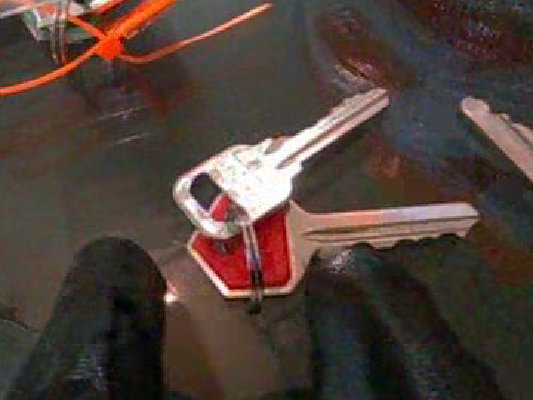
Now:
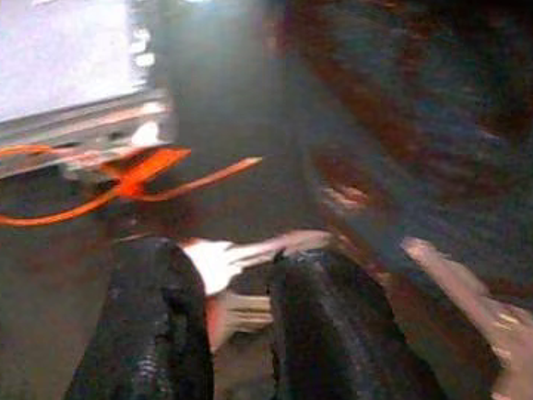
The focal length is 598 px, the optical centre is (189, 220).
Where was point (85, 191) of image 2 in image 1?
[55, 54]
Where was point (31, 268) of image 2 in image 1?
out of view
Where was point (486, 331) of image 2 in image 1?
out of view
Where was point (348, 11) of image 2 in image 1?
out of view
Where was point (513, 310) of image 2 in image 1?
out of view
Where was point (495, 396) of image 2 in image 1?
out of view
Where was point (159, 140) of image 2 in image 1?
out of view
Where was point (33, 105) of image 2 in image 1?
out of view
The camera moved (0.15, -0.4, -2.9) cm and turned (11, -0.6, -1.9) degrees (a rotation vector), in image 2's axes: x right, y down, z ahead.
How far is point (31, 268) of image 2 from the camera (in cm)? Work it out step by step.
In image 1: out of view, so can't triangulate
Depth ≈ 17.2 cm
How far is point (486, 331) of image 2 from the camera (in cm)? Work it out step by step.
In image 1: out of view, so can't triangulate
Depth ≈ 13.3 cm
